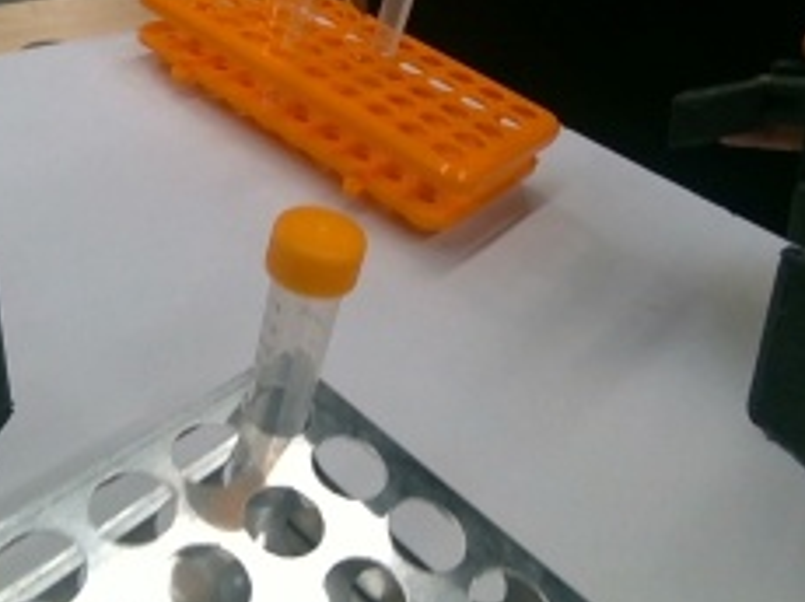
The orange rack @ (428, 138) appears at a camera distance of 38.8 cm.
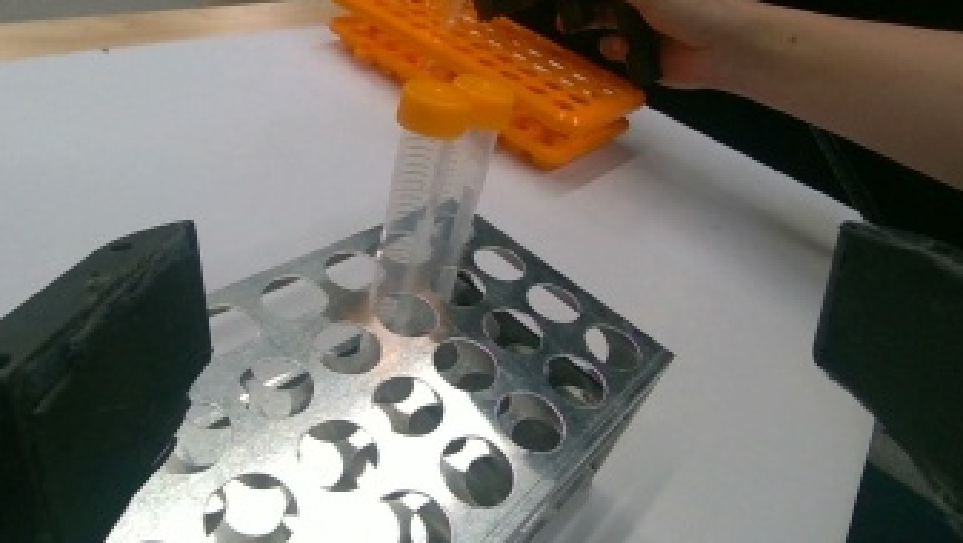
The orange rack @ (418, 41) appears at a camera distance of 45.7 cm.
